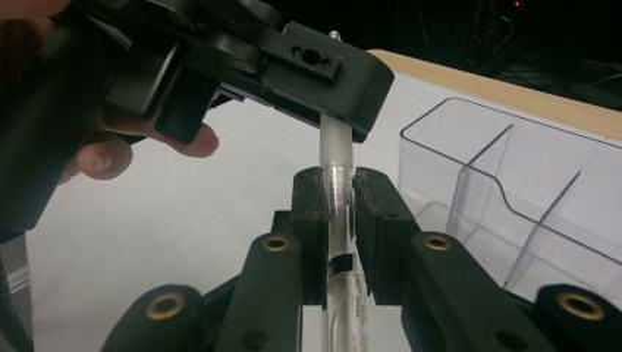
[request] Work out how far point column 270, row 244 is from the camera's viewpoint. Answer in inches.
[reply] Around 2.7 inches.
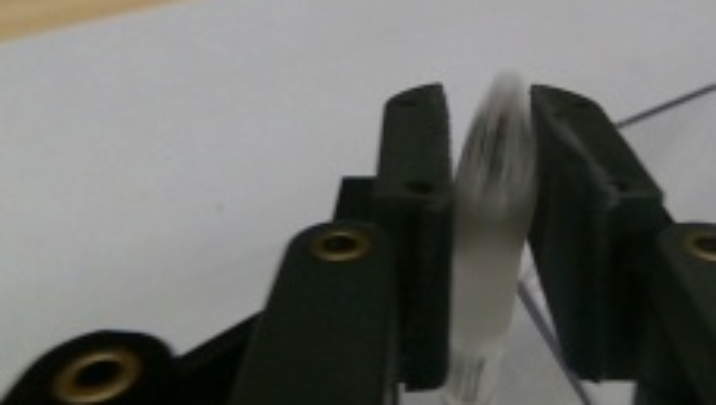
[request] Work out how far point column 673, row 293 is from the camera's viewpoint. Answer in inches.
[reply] Around 2.4 inches.
